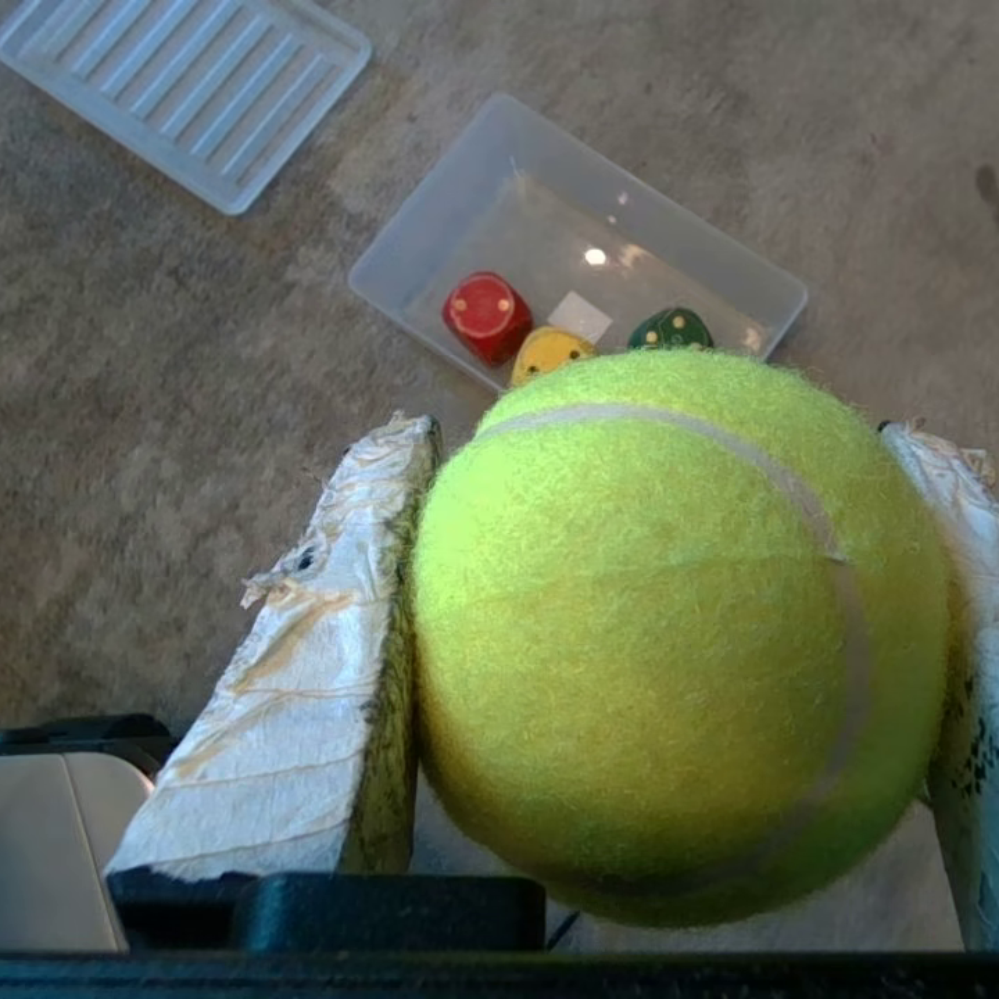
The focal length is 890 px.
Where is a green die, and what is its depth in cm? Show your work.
Pixel: (675, 321)
Edge pixels: (636, 328), (706, 328)
Size in the image = 706 − 636 = 70 px
Actual size ≈ 4.9 cm
Depth = focal length × actual size / size in the image = 890 × 4.9 / 70 = 62.3 cm
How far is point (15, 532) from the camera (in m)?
0.664
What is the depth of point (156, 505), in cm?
66.2
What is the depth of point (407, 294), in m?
0.682
